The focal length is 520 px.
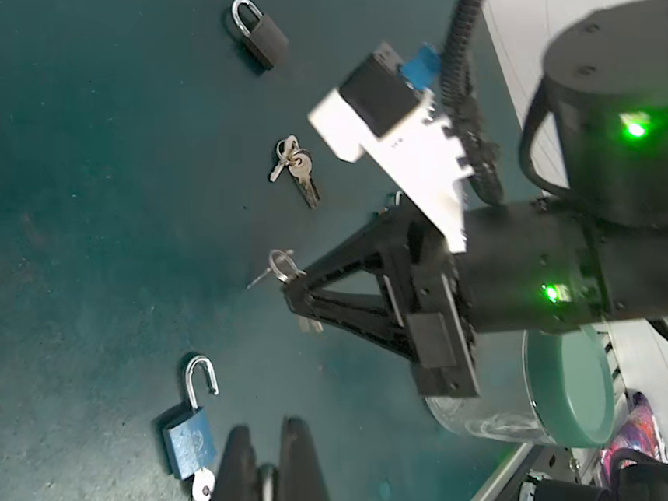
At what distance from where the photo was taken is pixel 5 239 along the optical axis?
0.754ft

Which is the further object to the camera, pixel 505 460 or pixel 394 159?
pixel 505 460

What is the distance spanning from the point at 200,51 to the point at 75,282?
0.164 metres

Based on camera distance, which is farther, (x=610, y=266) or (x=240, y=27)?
(x=240, y=27)

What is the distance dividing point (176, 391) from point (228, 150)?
0.465 feet

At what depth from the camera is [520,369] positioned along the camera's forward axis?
1.278ft

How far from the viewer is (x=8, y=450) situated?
225 millimetres

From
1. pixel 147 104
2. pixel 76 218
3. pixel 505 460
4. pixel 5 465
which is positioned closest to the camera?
pixel 5 465

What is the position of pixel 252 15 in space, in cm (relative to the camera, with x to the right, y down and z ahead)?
(-6.1, -16.4, 36.5)

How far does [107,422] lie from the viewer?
259 millimetres

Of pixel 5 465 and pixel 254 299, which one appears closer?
pixel 5 465

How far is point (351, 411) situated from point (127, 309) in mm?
180

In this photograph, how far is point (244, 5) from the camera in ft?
1.174

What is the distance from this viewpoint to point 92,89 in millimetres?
269

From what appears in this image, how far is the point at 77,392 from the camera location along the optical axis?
24.9 centimetres

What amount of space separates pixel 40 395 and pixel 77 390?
1.7cm

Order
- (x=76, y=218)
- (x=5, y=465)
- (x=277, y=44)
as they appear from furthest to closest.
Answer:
(x=277, y=44), (x=76, y=218), (x=5, y=465)

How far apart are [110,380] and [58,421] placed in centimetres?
2.9

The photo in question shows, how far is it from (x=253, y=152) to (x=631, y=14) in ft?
0.732

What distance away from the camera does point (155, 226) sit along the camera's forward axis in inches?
11.40

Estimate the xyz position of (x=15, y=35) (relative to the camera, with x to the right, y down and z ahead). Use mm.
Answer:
(-166, -104, 240)

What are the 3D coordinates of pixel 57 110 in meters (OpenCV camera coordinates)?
(-0.147, -0.069, 0.253)

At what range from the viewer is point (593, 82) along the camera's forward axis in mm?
187
